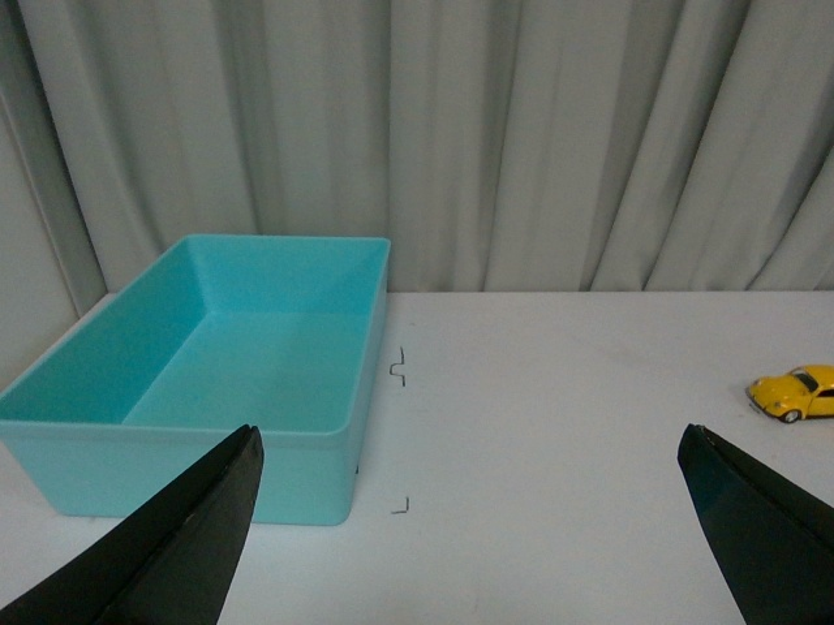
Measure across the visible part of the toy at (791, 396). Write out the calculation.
Actual size ≈ 4.5 cm
Edges: (789, 372), (794, 421)
Size in pixels = √((794 - 789)² + (421 - 372)²) = 49 px
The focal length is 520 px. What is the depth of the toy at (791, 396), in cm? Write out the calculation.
Distance from the camera = focal length × actual size / size in pixels = 520 × 4.5 / 49 = 47.8 cm
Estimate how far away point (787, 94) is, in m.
0.522
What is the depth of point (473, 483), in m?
0.411
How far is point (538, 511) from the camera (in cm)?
39.2
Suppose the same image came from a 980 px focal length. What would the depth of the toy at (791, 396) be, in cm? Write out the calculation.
Distance from the camera = focal length × actual size / size in pixels = 980 × 4.5 / 49 = 90.0 cm
